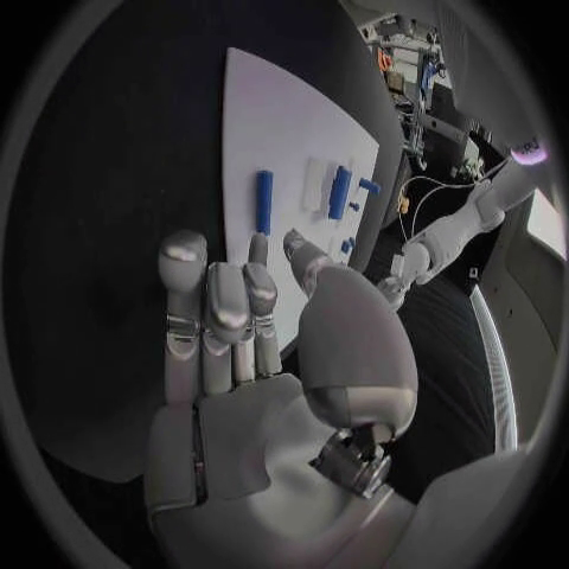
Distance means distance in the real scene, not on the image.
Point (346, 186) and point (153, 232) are 0.229 meters apart.
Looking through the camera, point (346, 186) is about 0.198 meters away.
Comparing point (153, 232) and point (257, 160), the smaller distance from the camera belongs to point (153, 232).
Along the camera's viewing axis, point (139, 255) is 0.095 meters out.
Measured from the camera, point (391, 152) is 0.402 meters away.
